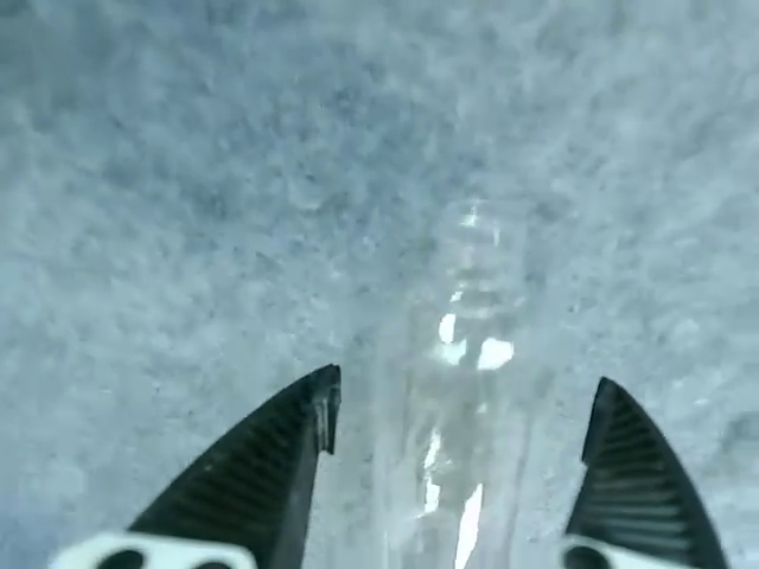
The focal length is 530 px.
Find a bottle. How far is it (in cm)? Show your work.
Pixel: (463, 385)
Edge pixels: (374, 384), (549, 384)
Size in pixels = 549 - 374 = 175 px
True size ≈ 4.8 cm
Depth = focal length · true size / size in pixels = 530 · 4.8 / 175 = 14.5 cm
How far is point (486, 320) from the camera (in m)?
0.139
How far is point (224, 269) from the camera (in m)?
0.137
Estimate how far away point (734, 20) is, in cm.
10.2
